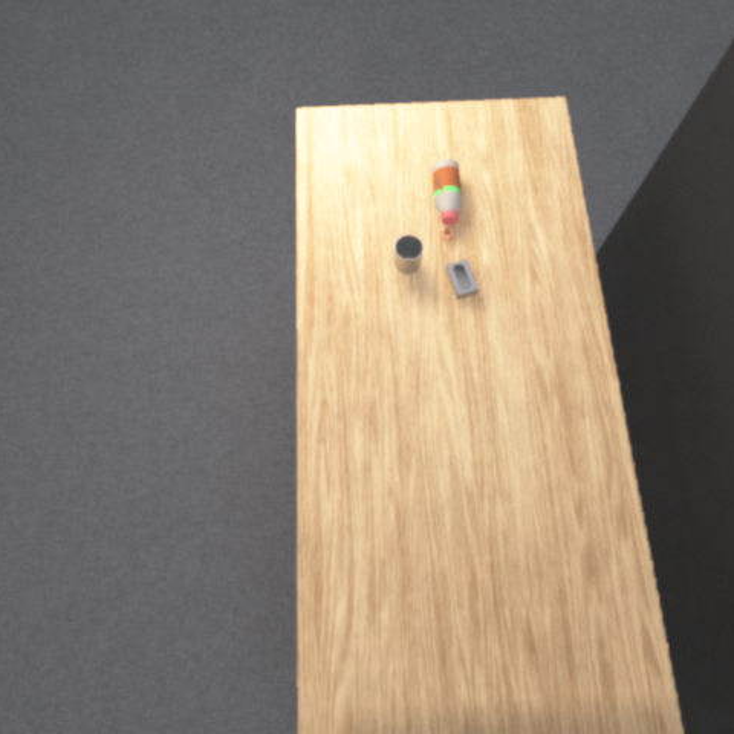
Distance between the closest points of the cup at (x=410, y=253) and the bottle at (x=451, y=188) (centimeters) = 6.7
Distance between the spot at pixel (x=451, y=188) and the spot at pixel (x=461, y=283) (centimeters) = 16.8
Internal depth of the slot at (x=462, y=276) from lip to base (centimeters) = 1.8
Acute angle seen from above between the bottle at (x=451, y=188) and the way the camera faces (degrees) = 0
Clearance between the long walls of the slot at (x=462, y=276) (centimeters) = 1.9
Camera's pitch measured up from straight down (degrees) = 20
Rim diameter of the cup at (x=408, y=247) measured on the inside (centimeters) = 4.7
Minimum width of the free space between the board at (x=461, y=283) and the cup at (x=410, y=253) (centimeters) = 4.3
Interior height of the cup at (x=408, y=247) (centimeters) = 4.9
